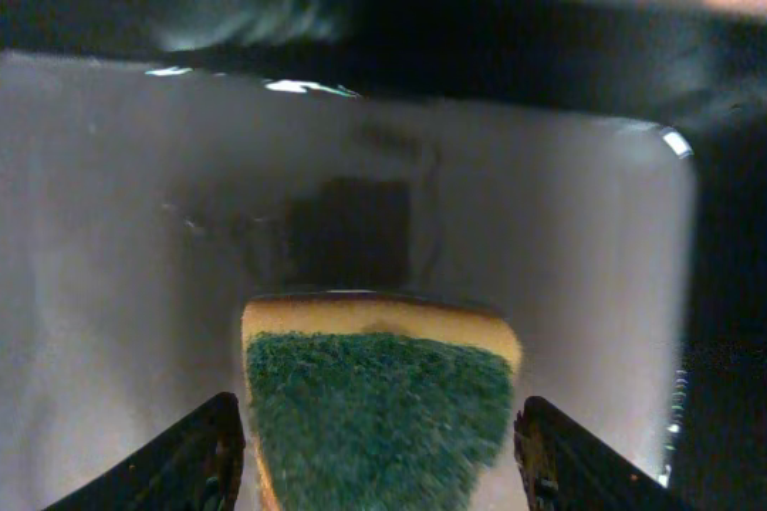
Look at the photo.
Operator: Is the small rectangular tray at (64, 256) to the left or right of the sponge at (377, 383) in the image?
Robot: Left.
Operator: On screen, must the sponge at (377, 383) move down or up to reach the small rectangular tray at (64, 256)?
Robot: Up.
